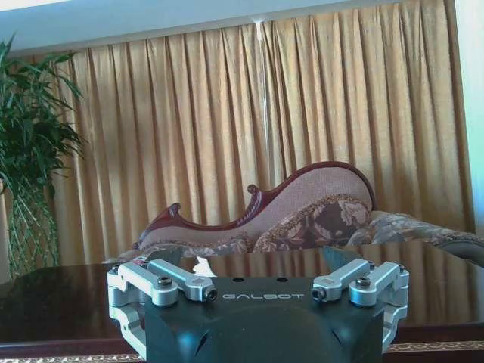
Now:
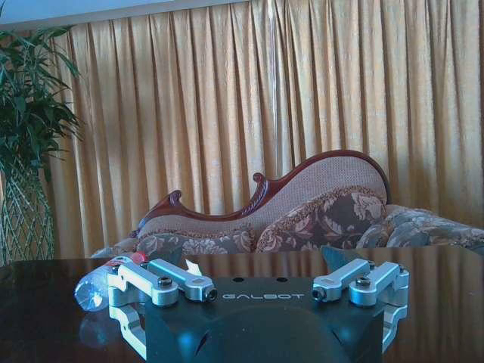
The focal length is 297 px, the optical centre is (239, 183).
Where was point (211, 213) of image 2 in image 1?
[208, 224]
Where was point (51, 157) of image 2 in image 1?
[54, 174]
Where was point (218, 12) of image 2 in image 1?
[211, 36]
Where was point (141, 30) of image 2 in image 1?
[138, 54]
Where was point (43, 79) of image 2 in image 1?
[48, 101]
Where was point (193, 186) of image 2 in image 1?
[191, 198]
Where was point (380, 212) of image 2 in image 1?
[365, 218]
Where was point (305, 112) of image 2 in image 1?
[295, 126]
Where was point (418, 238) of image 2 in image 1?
[395, 239]
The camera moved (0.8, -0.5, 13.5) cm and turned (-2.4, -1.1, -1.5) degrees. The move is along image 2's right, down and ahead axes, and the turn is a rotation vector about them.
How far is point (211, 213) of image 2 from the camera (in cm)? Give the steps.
Match in image 1: (208, 224)
Lens distortion: small
With the camera's turn undone = (208, 224) rotated by (2.4, 1.1, 1.5) degrees = (213, 211)
Parallax in x = 213 - 211 = 2 px, too small to triangulate
Depth: about 252.8 cm
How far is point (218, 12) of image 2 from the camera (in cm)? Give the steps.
Match in image 1: (211, 36)
Lens distortion: small
With the camera's turn undone = (211, 36) rotated by (2.4, 1.1, 1.5) degrees = (220, 20)
Parallax in y = 20 - 12 = 8 px, too small to triangulate
Depth: about 241.6 cm
